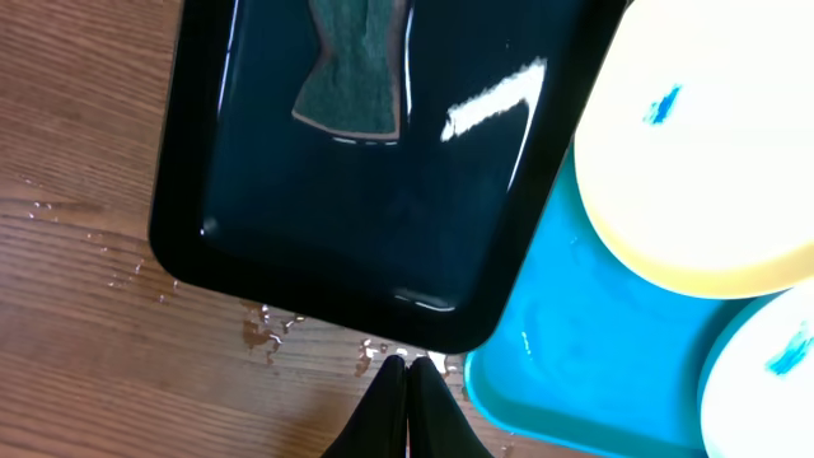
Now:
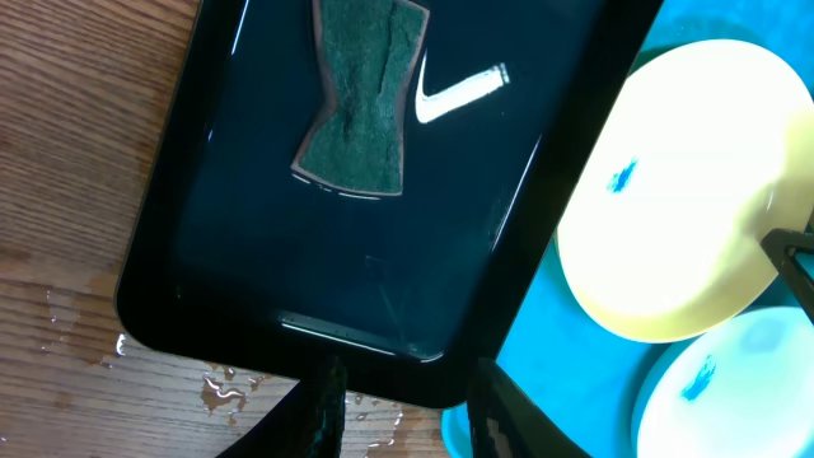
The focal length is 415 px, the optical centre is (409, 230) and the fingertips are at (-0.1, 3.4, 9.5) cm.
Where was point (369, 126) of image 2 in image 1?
[356, 68]
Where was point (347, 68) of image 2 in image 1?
[332, 11]
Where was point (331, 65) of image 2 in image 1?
[318, 11]
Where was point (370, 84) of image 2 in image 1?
[353, 24]
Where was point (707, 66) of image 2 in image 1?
out of view
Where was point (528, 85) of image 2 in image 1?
[536, 6]
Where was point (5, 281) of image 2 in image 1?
[87, 230]
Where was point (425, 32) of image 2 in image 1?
out of view
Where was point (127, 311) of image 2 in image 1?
[161, 253]
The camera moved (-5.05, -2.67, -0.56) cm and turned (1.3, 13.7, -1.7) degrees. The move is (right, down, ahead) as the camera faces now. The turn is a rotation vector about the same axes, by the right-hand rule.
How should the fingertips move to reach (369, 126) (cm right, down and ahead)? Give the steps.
Match in image 1: (356, 68)
Lens distortion: small
Without the rotation = (356, 68) rotated by (-1.3, -13.7, 1.7) degrees = (256, 66)
Disparity in x = 256 - 369 = -113 px
Pixels from centre = 256 - 409 = -153 px
Depth = (focal length * move right - pixels from centre * move ahead) / disparity = (415 * (-5.05) - (-153) * (-0.56)) / (-113) = (-2095.75 - 85.68) / (-113) = -2181.43 / (-113) = 19.3 cm
Right of the camera = (x - centre x) * depth / focal length = (369 - 409) * 19.3 / 415 = -1.9 cm
Down from the camera = (y - centre y) * depth / focal length = (126 - 230) * 19.3 / 415 = -4.8 cm
Offset = (right, down, depth) - fingertips = (-1.9, -4.8, 19.3) - (-0.1, 3.4, 9.5) = (-1.8, -8.2, 9.8) cm
Would closing now pinch that exact spot? no
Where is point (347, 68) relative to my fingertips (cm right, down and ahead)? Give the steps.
Match in image 1: (332, 11)
Lens distortion: small
Without the rotation = (332, 11) rotated by (-1.3, -13.7, 1.7) degrees = (231, 3)
Disparity in x = 231 - 347 = -116 px
Pixels from centre = 231 - 409 = -178 px
Depth = (focal length * move right - pixels from centre * move ahead) / disparity = (415 * (-5.05) - (-178) * (-0.56)) / (-116) = (-2095.75 - 99.68) / (-116) = -2195.43 / (-116) = 18.9 cm
Right of the camera = (x - centre x) * depth / focal length = (347 - 409) * 18.9 / 415 = -2.8 cm
Down from the camera = (y - centre y) * depth / focal length = (68 - 230) * 18.9 / 415 = -7.4 cm
Offset = (right, down, depth) - fingertips = (-2.8, -7.4, 18.9) - (-0.1, 3.4, 9.5) = (-2.7, -10.8, 9.4) cm
Would closing now pinch that exact spot? no
